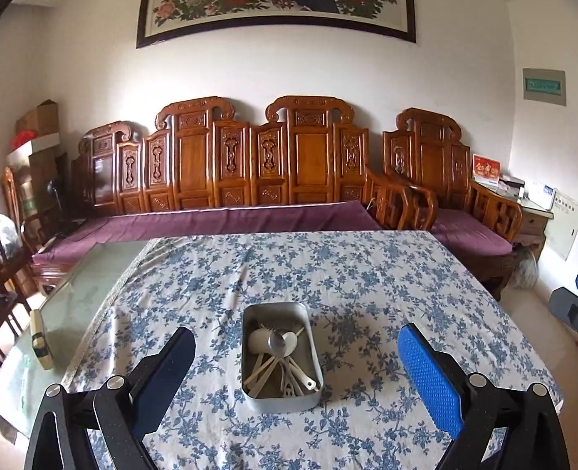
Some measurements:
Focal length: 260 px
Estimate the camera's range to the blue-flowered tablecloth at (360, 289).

~23.9 inches.

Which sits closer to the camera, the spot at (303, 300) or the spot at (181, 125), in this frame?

The spot at (303, 300).

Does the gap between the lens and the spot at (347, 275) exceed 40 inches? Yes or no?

No.

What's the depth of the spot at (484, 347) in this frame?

~15.5 inches.

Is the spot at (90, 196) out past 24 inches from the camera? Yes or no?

Yes.

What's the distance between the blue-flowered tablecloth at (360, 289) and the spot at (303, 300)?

~5.9 inches.

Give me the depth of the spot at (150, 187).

~56.7 inches.

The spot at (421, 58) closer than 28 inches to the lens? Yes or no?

No.

